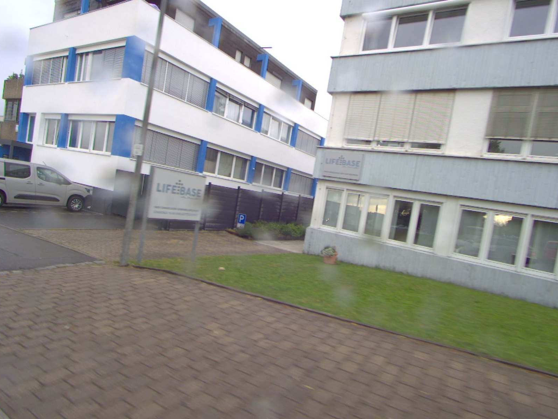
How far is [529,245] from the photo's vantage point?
31.8ft

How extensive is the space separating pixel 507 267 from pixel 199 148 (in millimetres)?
14828

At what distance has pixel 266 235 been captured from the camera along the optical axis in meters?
15.6

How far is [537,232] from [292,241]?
32.9 feet

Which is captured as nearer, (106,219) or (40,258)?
(40,258)

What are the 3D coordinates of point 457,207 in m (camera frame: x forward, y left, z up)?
(10.73, -5.59, 0.04)

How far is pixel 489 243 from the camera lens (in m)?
10.2

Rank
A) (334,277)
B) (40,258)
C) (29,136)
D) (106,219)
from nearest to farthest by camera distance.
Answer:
1. (40,258)
2. (334,277)
3. (106,219)
4. (29,136)

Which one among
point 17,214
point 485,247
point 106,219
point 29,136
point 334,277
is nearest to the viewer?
point 334,277

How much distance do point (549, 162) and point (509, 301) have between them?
3.85 metres

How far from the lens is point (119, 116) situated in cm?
1489

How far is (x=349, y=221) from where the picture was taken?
42.4 ft

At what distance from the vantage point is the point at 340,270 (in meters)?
9.55

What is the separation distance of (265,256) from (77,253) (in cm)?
536

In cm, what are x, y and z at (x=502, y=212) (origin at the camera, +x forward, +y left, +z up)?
(1006, -656, -8)

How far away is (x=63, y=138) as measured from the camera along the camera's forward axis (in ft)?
58.4

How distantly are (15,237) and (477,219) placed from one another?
12.6 metres

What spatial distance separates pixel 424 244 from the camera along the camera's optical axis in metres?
11.4

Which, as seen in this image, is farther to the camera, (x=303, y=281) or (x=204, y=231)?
(x=204, y=231)

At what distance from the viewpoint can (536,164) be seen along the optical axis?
957 cm

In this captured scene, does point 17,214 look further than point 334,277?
Yes

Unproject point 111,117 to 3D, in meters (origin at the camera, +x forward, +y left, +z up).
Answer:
(15.62, 7.51, 3.97)

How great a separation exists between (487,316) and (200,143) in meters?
15.6
